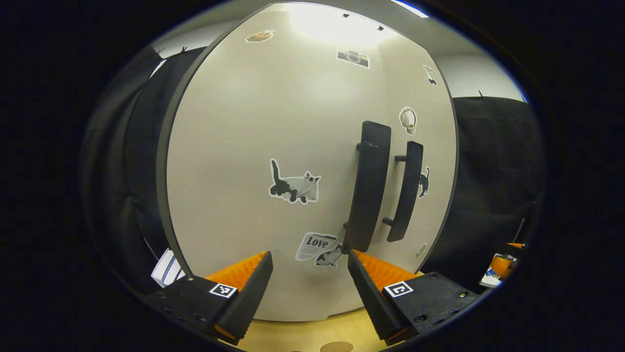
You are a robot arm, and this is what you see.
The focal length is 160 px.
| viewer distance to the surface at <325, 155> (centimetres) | 16 |
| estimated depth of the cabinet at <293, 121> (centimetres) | 14 |
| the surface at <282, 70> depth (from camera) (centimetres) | 13 |
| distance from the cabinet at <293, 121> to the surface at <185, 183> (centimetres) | 13 |
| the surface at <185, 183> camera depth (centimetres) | 12 |
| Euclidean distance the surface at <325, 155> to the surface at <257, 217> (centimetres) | 10 |
